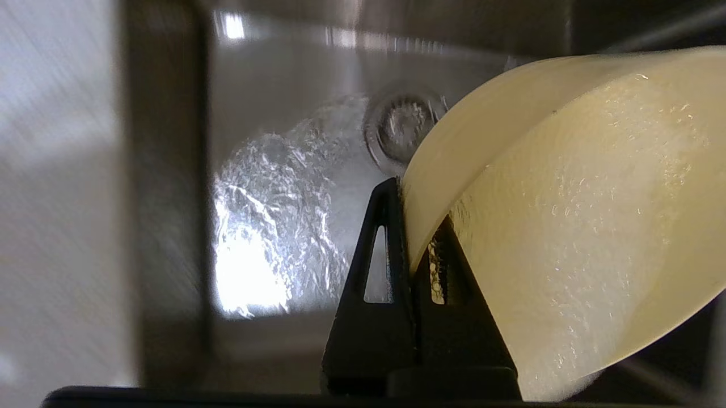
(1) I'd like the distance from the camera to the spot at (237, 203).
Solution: 17.1 inches
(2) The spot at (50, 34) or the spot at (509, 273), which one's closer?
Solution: The spot at (509, 273)
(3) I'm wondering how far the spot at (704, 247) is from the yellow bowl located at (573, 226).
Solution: 1.7 inches
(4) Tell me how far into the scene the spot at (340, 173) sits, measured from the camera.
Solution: 18.1 inches
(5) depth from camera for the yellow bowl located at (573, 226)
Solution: 6.1 inches
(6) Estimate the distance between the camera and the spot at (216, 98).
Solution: 16.3 inches
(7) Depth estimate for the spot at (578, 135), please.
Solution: 5.5 inches
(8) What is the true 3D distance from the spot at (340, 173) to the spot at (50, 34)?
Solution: 11.6 inches
